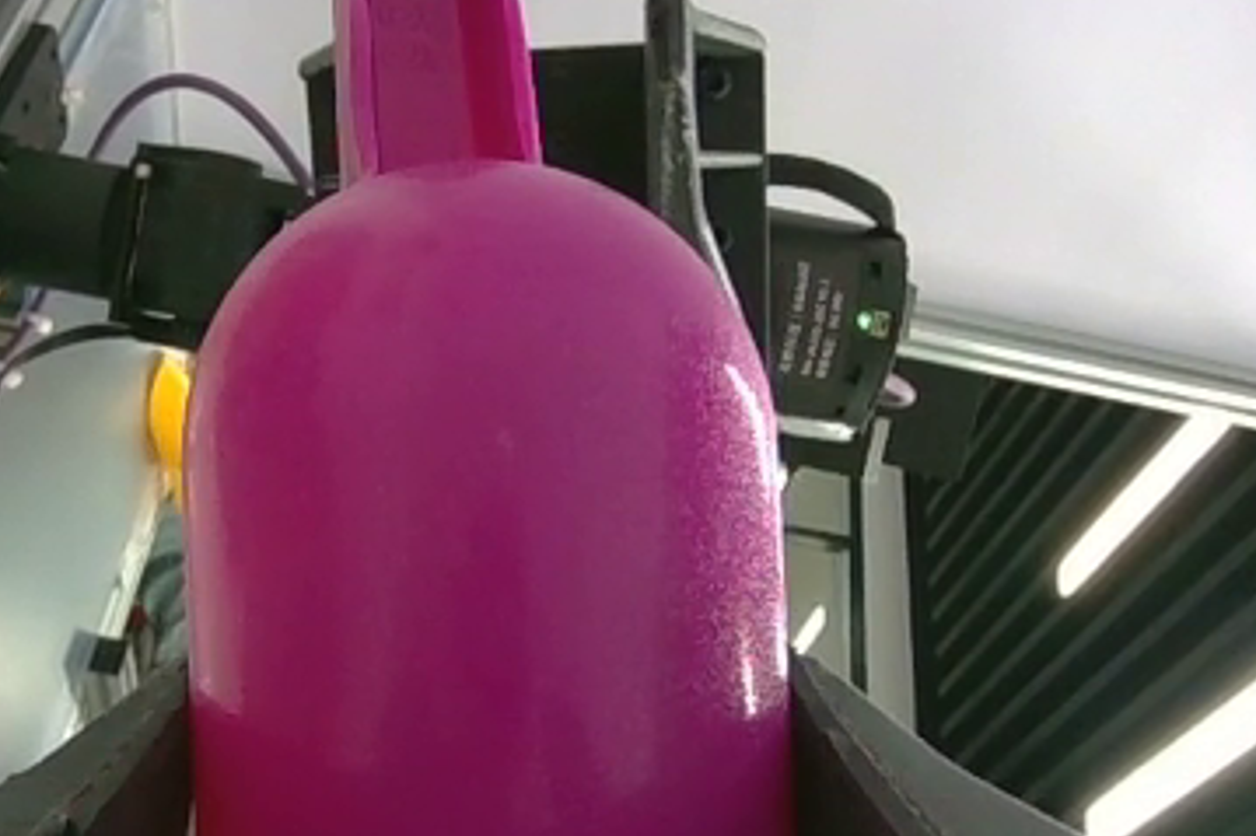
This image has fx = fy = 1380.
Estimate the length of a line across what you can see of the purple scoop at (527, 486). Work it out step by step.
Real size: about 5.2 cm
Endpoints: (189, 498), (769, 478)
Apparent size = sqrt((769 - 189)^2 + (498 - 478)^2) = 580 px
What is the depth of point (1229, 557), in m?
2.800
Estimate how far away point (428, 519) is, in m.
0.110
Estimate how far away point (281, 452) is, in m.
0.117
